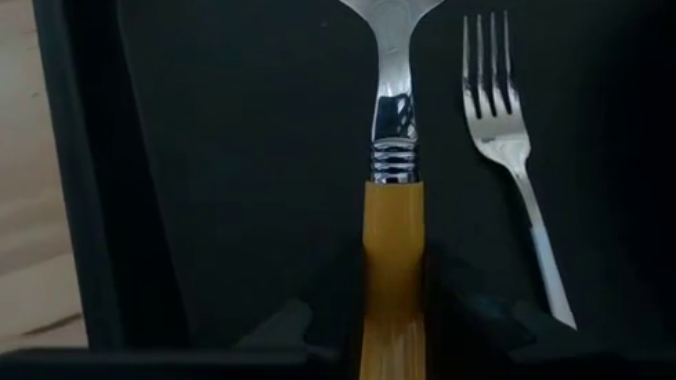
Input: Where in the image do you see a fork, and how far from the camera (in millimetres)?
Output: (508, 118), 182 mm
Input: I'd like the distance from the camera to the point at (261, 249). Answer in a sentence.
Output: From the viewpoint of this photo, the point at (261, 249) is 166 mm away.
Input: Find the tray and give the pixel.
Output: (188, 144)
